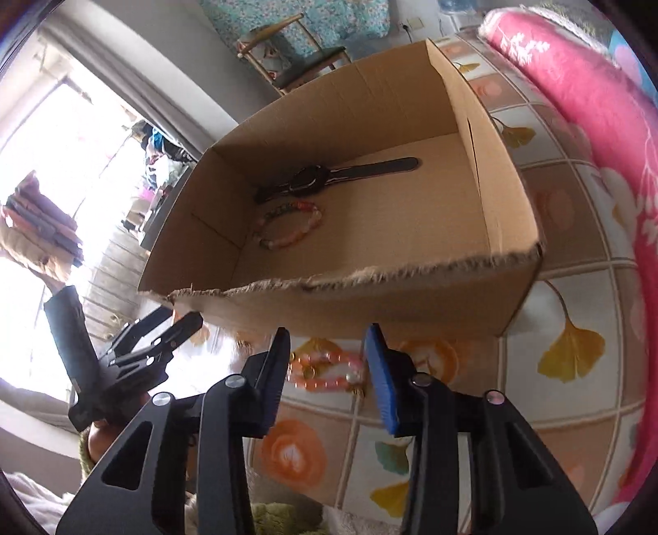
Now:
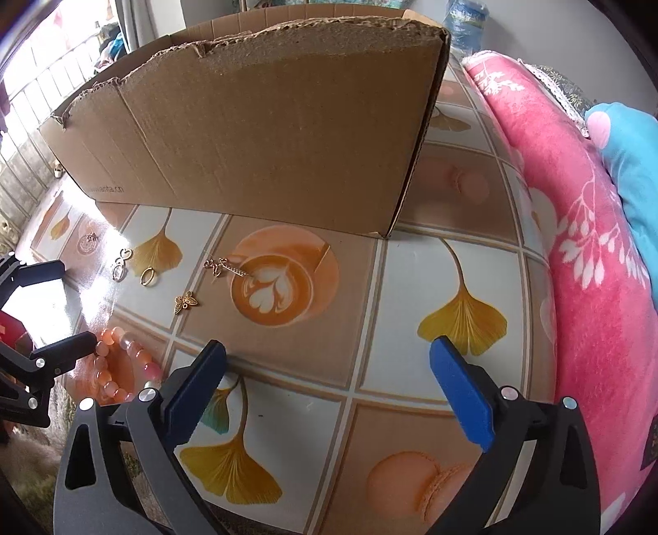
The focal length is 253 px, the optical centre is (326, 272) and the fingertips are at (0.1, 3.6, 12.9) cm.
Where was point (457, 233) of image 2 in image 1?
[557, 270]
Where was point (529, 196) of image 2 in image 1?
[606, 189]
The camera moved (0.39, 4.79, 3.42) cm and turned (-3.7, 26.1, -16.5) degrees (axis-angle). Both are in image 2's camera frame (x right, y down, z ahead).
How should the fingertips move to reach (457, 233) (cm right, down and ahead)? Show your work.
Match in image 1: (557, 270)
Lens distortion: too large to triangulate
Estimated depth ≈ 13.9 cm
Right of the camera ≈ 8.0 cm
Down from the camera ≈ -2.4 cm
Offset = (right, down, depth) - fingertips = (8.0, -2.4, 13.9) - (0.1, 3.6, 12.9) = (7.9, -6.0, 1.0) cm
Is that point where the fingertips would close? no
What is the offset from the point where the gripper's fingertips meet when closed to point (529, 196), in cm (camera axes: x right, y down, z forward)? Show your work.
Match in image 1: (606, 189)
Lens distortion: too large to triangulate
Estimated depth ≈ 16.2 cm
Right of the camera ≈ 17.9 cm
Down from the camera ≈ -6.8 cm
Offset = (right, down, depth) - fingertips = (17.9, -6.8, 16.2) - (0.1, 3.6, 12.9) = (17.8, -10.4, 3.3) cm
Is that point where the fingertips would close? no
